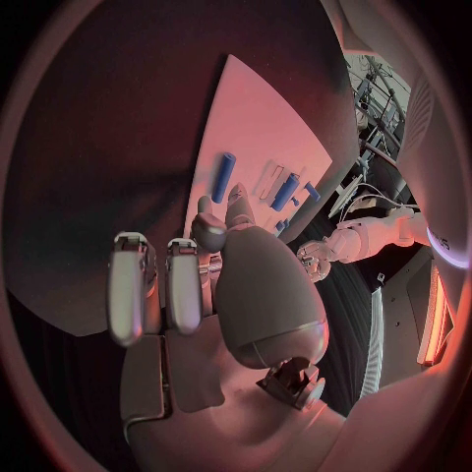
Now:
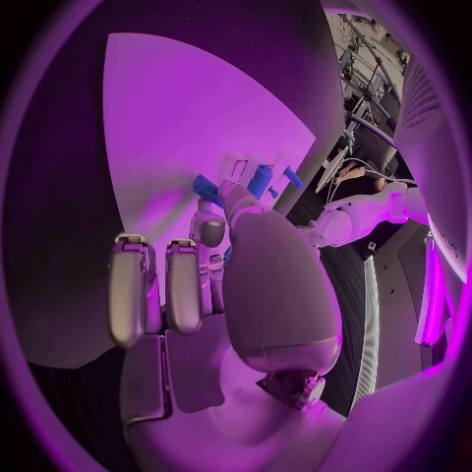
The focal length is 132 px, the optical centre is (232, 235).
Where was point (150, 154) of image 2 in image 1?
[228, 142]
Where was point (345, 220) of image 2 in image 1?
[355, 238]
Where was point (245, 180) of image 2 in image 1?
[279, 183]
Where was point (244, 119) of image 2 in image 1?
[285, 136]
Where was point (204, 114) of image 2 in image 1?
[263, 127]
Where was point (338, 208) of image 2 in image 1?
[349, 227]
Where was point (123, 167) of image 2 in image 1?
[209, 143]
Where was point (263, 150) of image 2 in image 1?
[292, 163]
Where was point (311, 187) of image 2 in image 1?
[324, 211]
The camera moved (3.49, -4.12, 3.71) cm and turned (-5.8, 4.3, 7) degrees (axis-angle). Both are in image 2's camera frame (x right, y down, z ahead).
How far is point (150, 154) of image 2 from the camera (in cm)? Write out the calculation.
In image 1: (228, 142)
Lens distortion: too large to triangulate
Estimated depth ≈ 7.7 cm
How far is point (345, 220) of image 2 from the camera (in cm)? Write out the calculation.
In image 1: (355, 238)
Lens distortion: too large to triangulate
Estimated depth ≈ 30.3 cm
